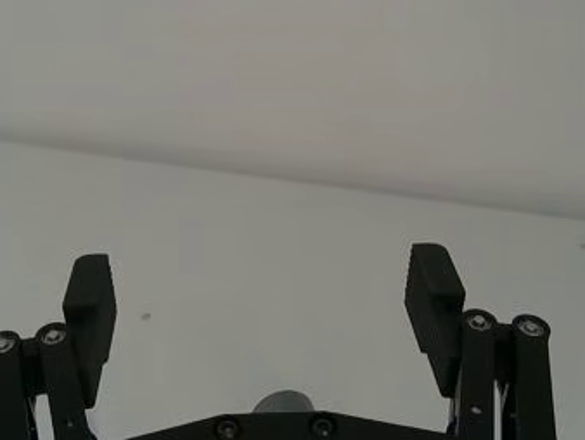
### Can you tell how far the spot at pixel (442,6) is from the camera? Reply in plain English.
The depth is 38.7 cm.

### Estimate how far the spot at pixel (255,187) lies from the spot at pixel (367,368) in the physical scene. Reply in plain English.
roughly 16.0 cm

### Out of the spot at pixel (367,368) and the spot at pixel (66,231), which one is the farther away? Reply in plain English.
The spot at pixel (66,231), by depth.

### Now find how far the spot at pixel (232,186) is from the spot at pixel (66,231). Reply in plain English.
Close to 11.1 cm.

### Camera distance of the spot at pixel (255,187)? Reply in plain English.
Approximately 44.6 cm.

